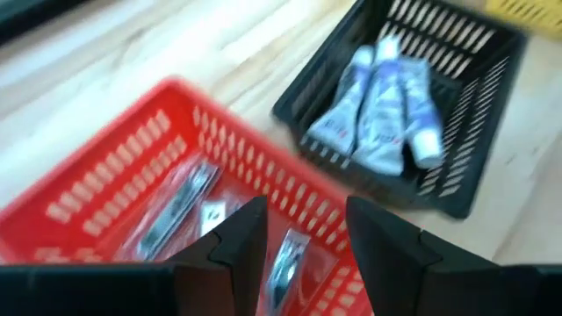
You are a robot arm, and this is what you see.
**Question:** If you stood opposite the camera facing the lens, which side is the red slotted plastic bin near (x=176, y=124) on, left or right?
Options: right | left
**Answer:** right

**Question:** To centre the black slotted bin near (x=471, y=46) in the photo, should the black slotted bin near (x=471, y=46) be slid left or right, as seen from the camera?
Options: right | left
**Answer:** left

